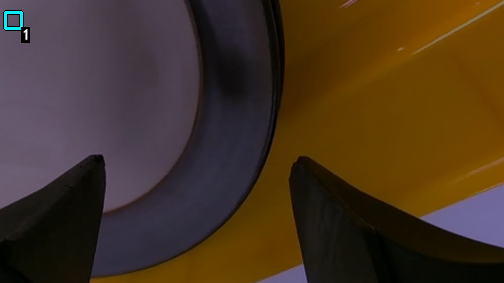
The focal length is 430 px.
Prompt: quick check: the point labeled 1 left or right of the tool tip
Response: Left.

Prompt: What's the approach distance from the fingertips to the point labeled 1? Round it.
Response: 4 cm.

